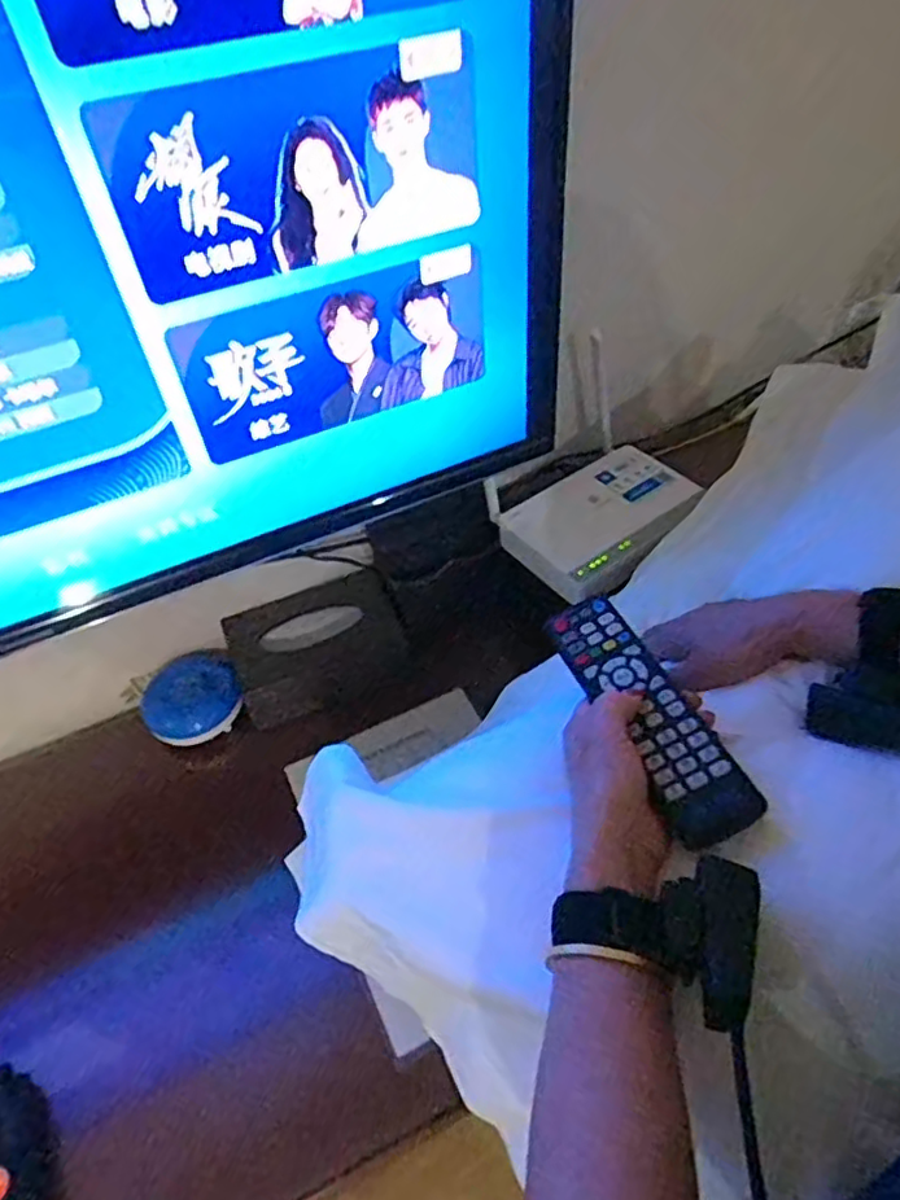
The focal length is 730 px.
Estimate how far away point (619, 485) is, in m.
0.70
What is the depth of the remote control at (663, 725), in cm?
44.3
